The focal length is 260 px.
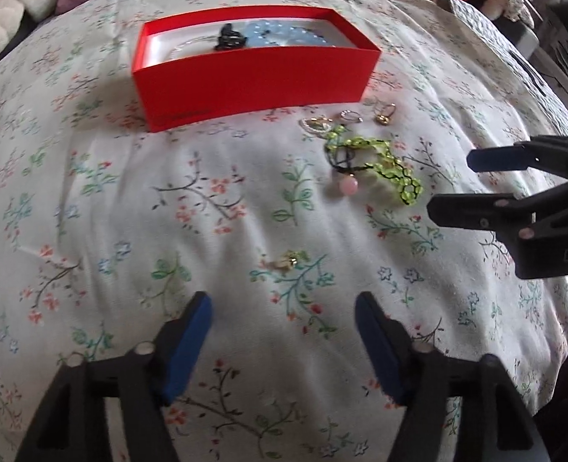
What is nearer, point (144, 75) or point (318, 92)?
point (144, 75)

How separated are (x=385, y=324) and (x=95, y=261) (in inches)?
5.87

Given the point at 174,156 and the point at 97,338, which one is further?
the point at 174,156

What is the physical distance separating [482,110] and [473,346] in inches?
11.39

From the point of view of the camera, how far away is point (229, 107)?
0.17 m

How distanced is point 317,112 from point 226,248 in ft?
0.43

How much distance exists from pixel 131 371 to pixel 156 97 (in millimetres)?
157

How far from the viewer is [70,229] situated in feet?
0.40

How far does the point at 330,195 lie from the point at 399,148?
0.08m

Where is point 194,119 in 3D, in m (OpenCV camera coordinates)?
(-0.066, -0.082, 0.170)

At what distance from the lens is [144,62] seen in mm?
135

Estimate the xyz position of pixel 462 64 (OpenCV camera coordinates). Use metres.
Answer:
(0.301, -0.280, 0.287)

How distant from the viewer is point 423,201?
163mm

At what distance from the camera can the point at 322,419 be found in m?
0.10

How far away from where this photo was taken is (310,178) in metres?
0.16

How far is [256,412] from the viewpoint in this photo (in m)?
0.10

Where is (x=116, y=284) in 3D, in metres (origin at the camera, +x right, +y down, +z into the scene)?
(-0.091, 0.029, 0.117)

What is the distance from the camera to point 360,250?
14.7 centimetres

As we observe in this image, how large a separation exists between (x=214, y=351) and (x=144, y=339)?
3.7cm

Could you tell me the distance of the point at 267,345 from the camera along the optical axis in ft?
0.38

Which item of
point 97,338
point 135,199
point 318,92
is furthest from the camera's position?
point 318,92

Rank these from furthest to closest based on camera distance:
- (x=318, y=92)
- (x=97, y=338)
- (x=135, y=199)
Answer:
(x=318, y=92)
(x=135, y=199)
(x=97, y=338)

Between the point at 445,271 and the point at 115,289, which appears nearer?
the point at 115,289
